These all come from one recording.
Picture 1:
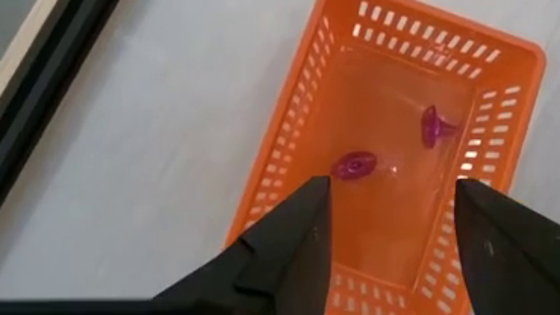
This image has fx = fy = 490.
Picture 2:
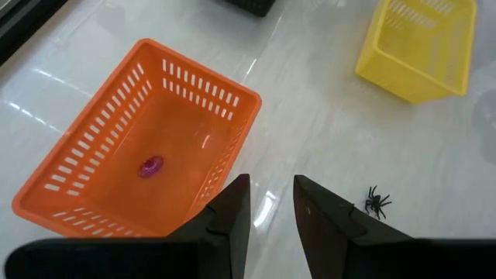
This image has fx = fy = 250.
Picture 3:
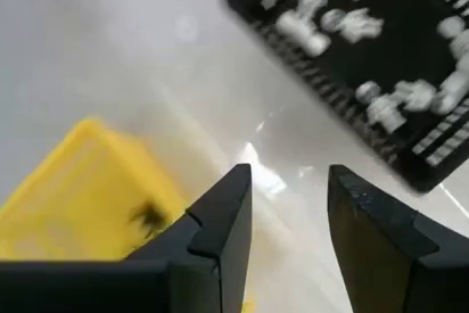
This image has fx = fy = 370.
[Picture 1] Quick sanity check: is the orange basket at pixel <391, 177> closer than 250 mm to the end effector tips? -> Yep
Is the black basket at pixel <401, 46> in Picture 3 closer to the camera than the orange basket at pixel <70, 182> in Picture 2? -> Nope
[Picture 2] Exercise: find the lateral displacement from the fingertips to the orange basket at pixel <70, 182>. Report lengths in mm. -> left 140
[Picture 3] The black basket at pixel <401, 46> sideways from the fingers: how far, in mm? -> right 79
